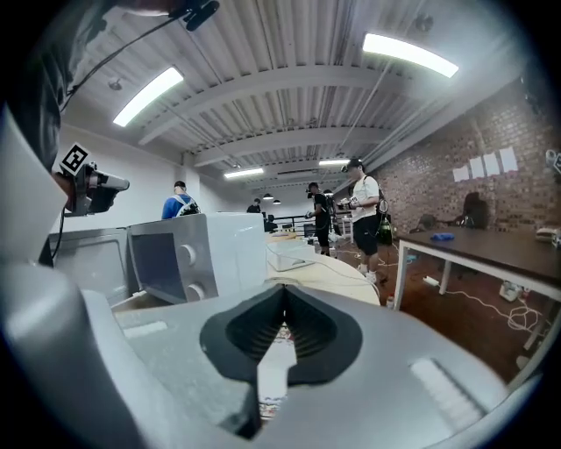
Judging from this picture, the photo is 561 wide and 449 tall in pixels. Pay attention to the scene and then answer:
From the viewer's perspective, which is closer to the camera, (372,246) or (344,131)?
(372,246)

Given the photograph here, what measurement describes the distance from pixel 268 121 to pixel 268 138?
0.463 m

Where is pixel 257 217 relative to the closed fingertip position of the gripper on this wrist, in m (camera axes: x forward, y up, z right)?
(0.324, 0.069, -0.081)

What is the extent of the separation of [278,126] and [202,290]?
3154 millimetres

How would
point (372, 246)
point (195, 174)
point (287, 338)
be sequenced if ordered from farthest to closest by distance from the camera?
point (195, 174), point (372, 246), point (287, 338)

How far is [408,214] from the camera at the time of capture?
97.88 inches

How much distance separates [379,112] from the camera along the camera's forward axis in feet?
6.152

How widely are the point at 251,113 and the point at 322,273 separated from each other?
276.5 cm

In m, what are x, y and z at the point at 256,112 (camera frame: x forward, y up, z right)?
(2.003, 2.002, -0.504)

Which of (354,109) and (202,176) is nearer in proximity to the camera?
(354,109)

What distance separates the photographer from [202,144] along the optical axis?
8.758ft

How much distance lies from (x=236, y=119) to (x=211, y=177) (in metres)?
2.385

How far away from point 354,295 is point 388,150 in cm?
418.9

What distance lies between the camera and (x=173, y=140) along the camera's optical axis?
2.183 meters

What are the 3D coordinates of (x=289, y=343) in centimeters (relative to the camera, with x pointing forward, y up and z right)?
(19.4, -22.3, 1.1)

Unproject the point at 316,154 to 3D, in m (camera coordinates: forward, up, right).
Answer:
(3.978, 2.180, 1.039)

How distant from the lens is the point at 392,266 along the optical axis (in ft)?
5.748

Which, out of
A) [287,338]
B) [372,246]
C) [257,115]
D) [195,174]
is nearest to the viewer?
[287,338]

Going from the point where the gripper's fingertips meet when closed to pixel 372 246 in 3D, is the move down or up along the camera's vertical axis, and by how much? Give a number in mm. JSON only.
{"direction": "down", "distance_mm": 246}

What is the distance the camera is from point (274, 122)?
2337 mm

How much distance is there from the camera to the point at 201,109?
1.360 metres

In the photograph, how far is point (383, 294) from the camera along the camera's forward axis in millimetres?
1172

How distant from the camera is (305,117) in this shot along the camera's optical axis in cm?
222.0

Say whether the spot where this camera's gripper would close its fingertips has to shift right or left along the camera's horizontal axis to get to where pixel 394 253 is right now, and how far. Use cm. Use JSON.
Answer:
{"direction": "right", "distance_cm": 229.3}

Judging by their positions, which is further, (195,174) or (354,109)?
(195,174)

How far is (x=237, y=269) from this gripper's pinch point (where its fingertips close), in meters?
0.203

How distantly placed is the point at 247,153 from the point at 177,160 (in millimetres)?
1814
